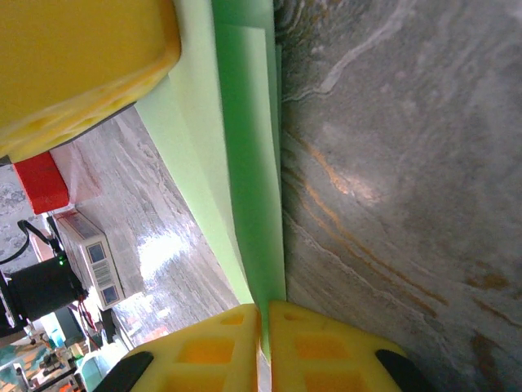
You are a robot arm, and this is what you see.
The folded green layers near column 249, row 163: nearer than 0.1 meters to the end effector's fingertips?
yep
